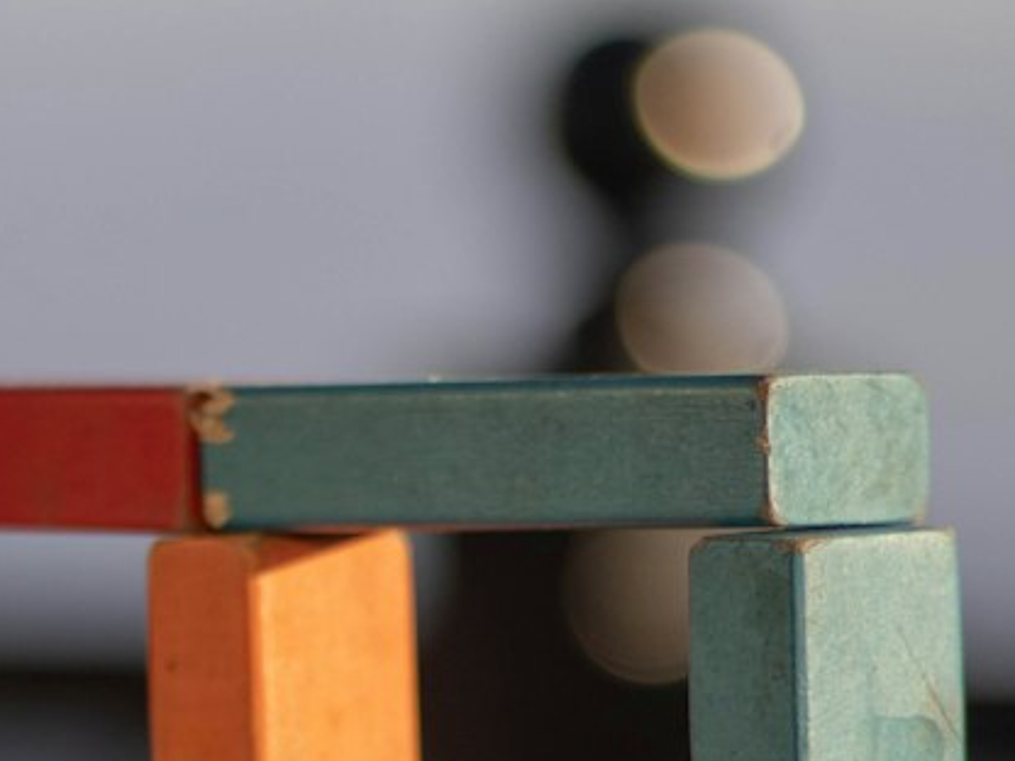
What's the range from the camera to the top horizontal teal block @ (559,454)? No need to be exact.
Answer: 742 millimetres
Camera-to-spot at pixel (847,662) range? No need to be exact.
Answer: 736 millimetres
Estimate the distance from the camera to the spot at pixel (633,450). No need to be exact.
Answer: 737 millimetres
